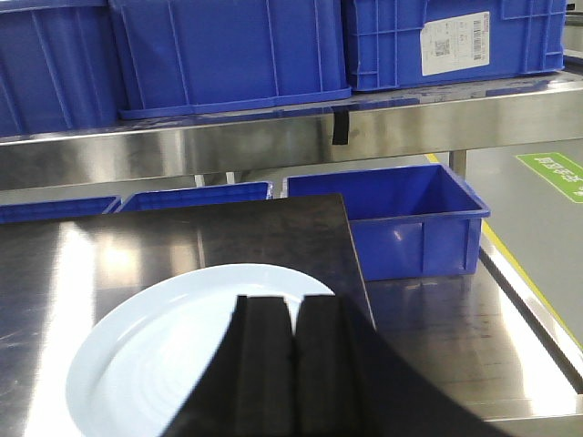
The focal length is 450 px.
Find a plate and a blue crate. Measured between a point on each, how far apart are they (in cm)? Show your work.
Plate: pixel (142, 359), depth: about 32.3 cm
Blue crate: pixel (410, 198), depth: about 115.7 cm
Difference in the image plane: about 43.2 cm
Depth difference = 115.7 - 32.3 = 83.4 cm
Distance = sqrt(difference in the image plane^2 + depth difference^2) = sqrt(43.2^2 + 83.4^2) = 93.9 cm
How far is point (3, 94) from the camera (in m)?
0.589
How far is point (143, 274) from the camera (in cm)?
43.5
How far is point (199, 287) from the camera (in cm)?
38.2
